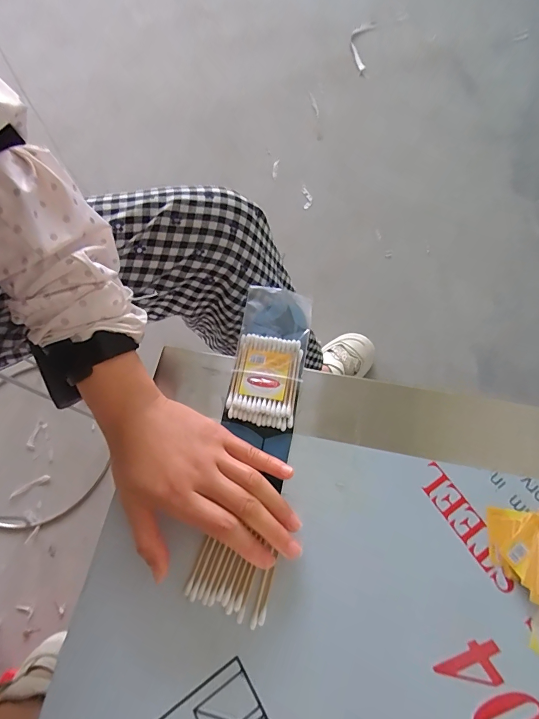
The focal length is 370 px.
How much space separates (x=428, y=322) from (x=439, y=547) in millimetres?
734

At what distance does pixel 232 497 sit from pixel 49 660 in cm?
35.6

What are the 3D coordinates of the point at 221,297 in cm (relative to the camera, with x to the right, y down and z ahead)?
(-5.4, -6.9, 41.5)

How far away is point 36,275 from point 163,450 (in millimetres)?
148

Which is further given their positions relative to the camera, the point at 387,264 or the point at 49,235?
the point at 387,264

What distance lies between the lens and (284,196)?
1019mm

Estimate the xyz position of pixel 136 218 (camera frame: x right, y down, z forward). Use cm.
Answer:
(-12.3, -13.0, 34.2)

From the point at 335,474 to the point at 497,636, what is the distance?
14.7 centimetres

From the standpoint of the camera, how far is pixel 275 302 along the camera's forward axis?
14.02 inches

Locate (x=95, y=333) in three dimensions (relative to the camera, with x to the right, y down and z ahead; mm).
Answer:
(-124, -18, 264)

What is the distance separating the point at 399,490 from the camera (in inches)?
11.43

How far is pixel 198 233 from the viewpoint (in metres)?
0.354

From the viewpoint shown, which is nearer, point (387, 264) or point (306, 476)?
point (306, 476)

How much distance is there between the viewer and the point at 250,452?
0.287 m

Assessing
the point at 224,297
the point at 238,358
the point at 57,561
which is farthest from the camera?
the point at 57,561

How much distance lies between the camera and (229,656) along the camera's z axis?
0.258 m

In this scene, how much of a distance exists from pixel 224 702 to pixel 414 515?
0.181 metres

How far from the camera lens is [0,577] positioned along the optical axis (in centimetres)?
77.5

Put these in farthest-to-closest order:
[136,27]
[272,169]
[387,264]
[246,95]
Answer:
[136,27], [246,95], [272,169], [387,264]

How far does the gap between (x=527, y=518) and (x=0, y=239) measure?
1.349 ft

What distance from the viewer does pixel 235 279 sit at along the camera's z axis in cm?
39.5

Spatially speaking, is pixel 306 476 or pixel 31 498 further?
pixel 31 498

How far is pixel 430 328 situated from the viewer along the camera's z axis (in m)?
0.926
